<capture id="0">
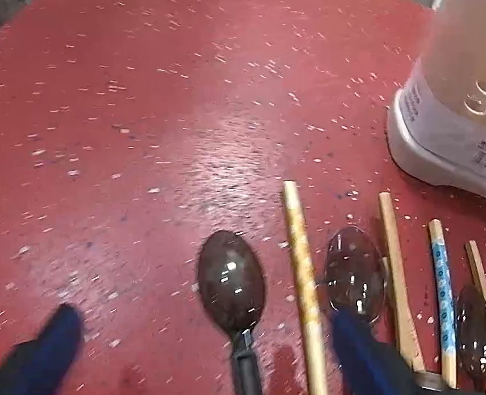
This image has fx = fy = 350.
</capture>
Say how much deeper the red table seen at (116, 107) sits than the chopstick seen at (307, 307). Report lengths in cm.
~10.2 cm
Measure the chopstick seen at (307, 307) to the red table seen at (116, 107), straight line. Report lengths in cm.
~23.7 cm
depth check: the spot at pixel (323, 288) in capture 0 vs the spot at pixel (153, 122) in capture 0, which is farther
The spot at pixel (153, 122) in capture 0
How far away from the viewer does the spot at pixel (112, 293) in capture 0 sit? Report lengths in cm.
~20.0 cm
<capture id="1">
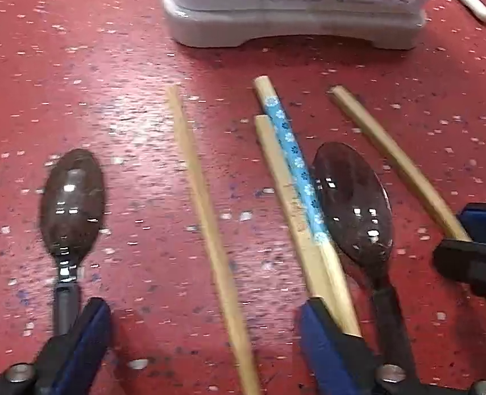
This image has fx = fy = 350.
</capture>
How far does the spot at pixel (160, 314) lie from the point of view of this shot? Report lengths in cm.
~13.2 cm
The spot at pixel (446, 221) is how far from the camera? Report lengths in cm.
~14.8 cm
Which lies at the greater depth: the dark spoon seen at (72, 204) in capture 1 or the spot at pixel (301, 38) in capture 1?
The spot at pixel (301, 38) in capture 1
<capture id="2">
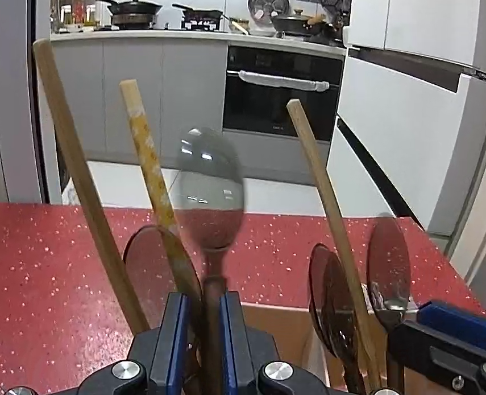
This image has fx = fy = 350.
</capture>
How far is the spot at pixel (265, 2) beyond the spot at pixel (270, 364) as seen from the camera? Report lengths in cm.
~193.0 cm
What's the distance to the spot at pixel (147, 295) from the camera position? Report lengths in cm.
~11.6 cm
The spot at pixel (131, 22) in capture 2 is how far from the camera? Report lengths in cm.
~182.5 cm
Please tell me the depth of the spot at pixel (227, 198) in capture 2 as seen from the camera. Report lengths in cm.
~13.3 cm
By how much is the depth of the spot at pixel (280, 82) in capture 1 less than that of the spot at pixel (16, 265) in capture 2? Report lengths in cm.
15.3 cm
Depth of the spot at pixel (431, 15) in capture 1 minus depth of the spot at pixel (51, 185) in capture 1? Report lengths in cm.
~7.6 cm
